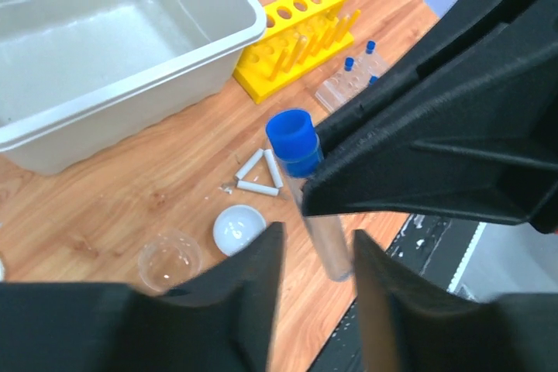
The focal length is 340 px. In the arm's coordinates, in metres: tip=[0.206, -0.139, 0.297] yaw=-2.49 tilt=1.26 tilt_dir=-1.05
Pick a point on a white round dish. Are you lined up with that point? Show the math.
White round dish: at (239, 228)
Spot straight below the gripper: (315, 231)
Error right in the picture ~ 0.002 m
Error up in the picture ~ 0.062 m
Picture right, in the arm's axes = (cos(yaw), sin(yaw)) = (cos(-2.49), sin(-2.49)) = (-0.795, -0.606)
Picture up, in the arm's axes = (-sin(yaw), cos(yaw)) = (0.606, -0.795)
Move = error right * picture right + error up * picture up = 0.002 * (-0.795, -0.606) + 0.062 * (0.606, -0.795) = (0.036, -0.051) m
New position = tip + move = (0.206, -0.139) + (0.036, -0.051) = (0.242, -0.190) m
Length of the move = sqrt(0.036**2 + (-0.051)**2) = 0.062 m
Lined up (within 0.02 m)? 0.062 >= 0.02, so no
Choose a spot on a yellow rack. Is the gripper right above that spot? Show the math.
Yellow rack: at (301, 39)
Spot straight below the gripper: (315, 231)
Error right in the picture ~ 0.048 m, after correcting for the viewing angle (in raw pixels, the point is left of the landing spot)
Error up in the picture ~ 0.310 m
Picture right, in the arm's axes = (cos(yaw), sin(yaw)) = (cos(-2.49), sin(-2.49)) = (-0.795, -0.606)
Picture up, in the arm's axes = (-sin(yaw), cos(yaw)) = (0.606, -0.795)
Move = error right * picture right + error up * picture up = 0.048 * (-0.795, -0.606) + 0.310 * (0.606, -0.795) = (0.150, -0.276) m
New position = tip + move = (0.206, -0.139) + (0.150, -0.276) = (0.356, -0.415) m
Length of the move = sqrt(0.150**2 + (-0.276)**2) = 0.314 m
Lined up (within 0.02 m)? 0.314 >= 0.02, so no
